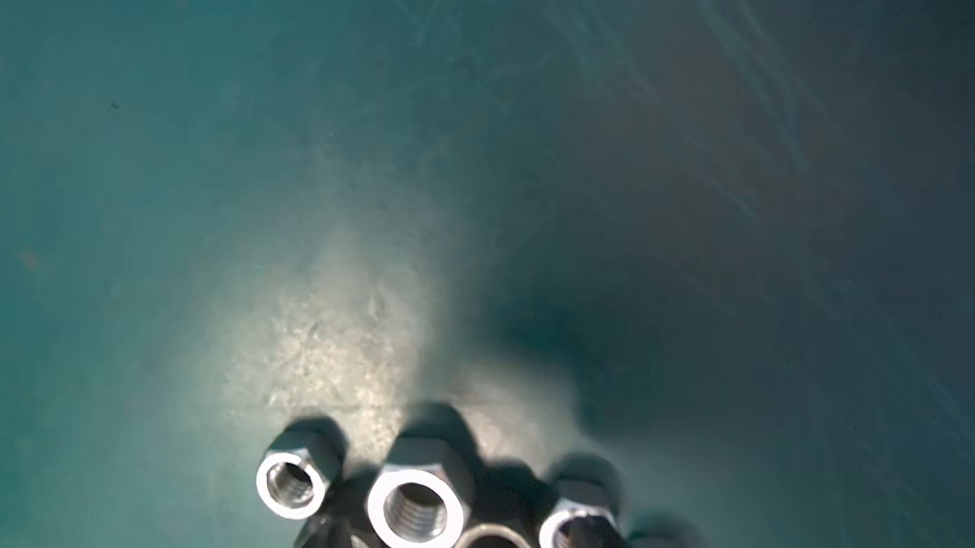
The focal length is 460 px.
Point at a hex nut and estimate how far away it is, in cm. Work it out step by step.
Location: (421, 494)
Edges: (377, 476), (466, 519)
Apparent size = sqrt((466 - 377)^2 + (519 - 476)^2) = 99 px
True size ≈ 2.3 cm
Depth = focal length * true size / apparent size = 460 * 2.3 / 99 = 10.7 cm
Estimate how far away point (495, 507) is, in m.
0.116
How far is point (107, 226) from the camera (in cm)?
11.9
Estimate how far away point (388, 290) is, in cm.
11.2
